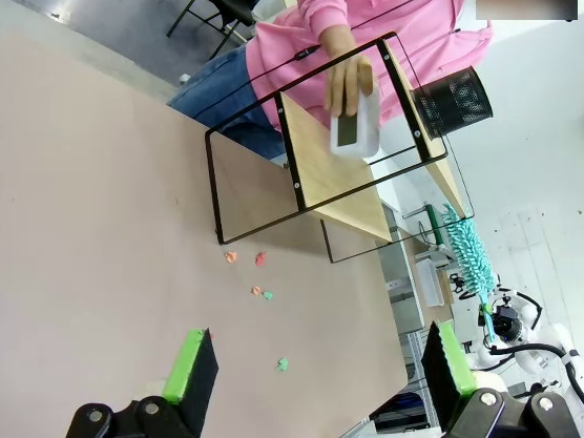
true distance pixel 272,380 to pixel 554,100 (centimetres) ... 356.3
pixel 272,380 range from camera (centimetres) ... 54.6
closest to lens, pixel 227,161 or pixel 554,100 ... pixel 227,161
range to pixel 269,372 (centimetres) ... 54.6
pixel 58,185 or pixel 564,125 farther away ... pixel 564,125
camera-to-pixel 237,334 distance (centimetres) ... 52.1
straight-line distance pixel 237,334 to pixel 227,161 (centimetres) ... 31.2
